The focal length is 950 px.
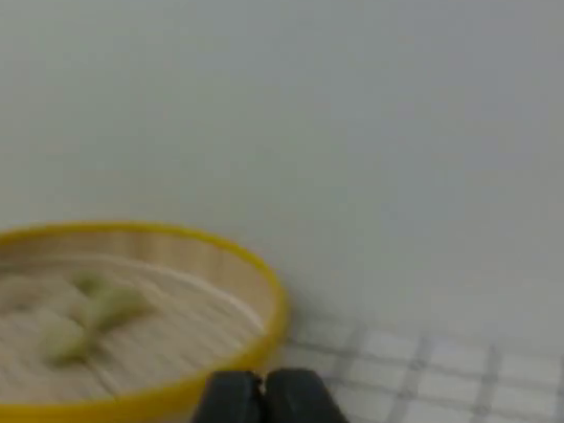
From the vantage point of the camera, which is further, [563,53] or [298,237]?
[298,237]

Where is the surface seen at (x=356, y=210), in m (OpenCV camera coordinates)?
(0.051, 0.000, 0.661)

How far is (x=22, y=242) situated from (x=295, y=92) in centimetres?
22.7

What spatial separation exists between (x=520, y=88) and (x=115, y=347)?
0.30m

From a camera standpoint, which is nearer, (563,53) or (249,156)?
(563,53)

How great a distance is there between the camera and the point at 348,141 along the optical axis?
2.107 feet

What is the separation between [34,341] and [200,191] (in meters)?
0.16

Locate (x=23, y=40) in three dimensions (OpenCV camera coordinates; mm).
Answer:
(-188, -125, 682)

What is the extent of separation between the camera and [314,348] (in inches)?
26.16

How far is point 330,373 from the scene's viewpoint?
63.5cm

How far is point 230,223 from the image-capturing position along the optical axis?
0.69 m

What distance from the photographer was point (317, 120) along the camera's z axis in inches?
25.27

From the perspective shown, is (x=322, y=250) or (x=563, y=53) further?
(x=322, y=250)

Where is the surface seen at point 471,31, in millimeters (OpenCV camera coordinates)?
(116, -111, 591)

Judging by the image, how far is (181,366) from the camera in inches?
22.99

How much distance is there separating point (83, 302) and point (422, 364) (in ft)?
0.76

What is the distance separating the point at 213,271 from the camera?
676 millimetres

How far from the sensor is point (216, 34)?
0.64 meters

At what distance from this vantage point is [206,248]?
0.68 m

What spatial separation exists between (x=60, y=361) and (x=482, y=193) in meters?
0.29

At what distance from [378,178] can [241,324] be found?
0.14 m
